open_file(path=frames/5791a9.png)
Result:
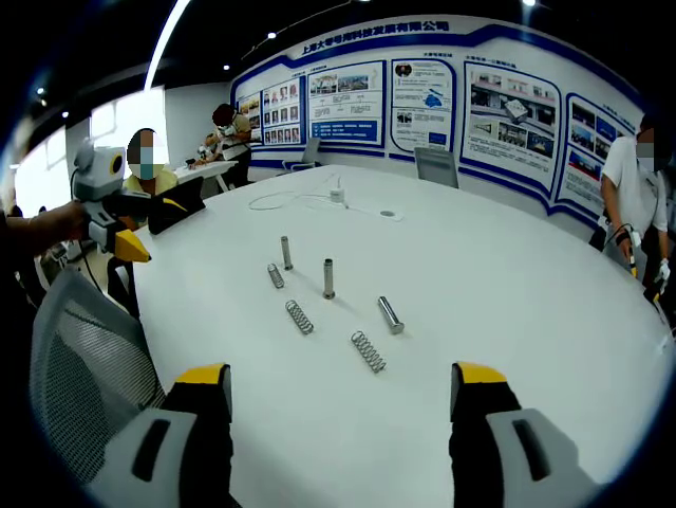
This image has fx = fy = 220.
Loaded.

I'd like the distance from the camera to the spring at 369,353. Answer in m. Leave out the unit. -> 0.228
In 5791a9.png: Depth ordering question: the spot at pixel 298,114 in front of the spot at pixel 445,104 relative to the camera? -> no
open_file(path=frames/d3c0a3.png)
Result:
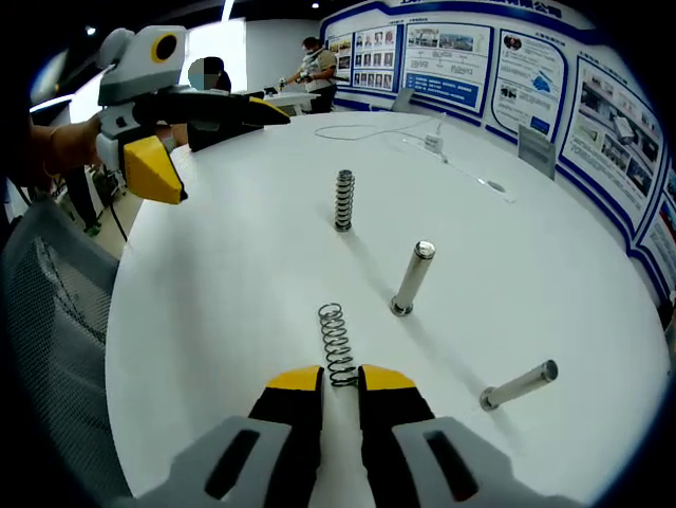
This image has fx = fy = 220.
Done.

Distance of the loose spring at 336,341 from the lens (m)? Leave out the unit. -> 0.136
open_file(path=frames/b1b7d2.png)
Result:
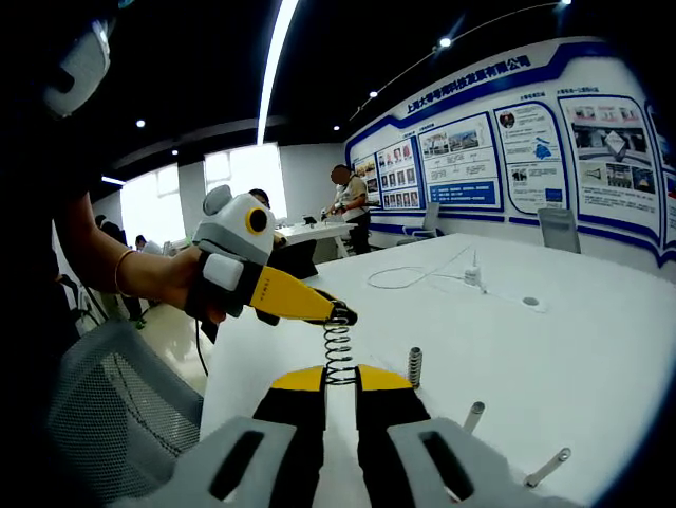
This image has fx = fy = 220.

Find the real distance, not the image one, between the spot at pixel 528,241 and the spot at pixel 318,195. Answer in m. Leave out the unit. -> 4.037
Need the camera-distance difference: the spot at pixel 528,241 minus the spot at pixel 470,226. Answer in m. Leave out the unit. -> -0.692
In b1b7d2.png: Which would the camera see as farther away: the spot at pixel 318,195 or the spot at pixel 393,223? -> spot at pixel 318,195
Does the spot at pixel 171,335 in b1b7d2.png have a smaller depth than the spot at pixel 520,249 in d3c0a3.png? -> no
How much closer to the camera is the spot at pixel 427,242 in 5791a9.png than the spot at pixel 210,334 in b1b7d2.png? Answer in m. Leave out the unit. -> 0.558
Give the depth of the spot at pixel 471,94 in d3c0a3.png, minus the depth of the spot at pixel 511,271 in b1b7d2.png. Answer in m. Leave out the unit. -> 0.932
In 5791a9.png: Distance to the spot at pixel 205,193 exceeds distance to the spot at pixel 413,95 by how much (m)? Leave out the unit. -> 0.740
